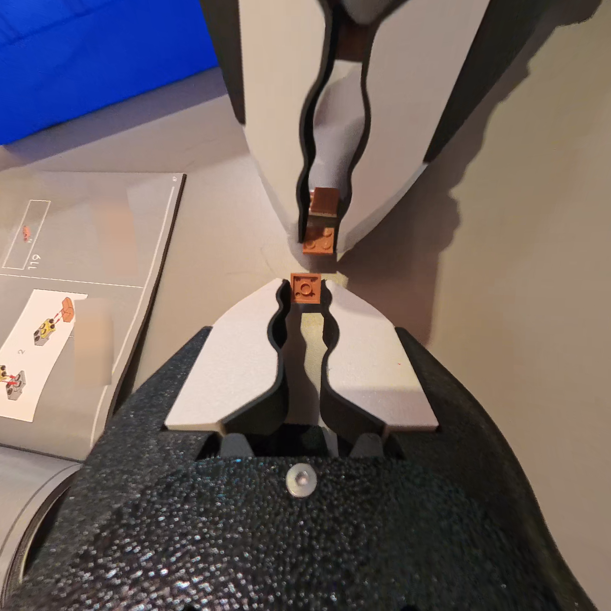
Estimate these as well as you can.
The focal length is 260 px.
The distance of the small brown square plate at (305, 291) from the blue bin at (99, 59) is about 0.222m.
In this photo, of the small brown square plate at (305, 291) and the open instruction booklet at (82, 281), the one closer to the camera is the small brown square plate.
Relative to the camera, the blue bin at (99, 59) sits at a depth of 0.179m.
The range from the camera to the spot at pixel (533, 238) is 0.142m.
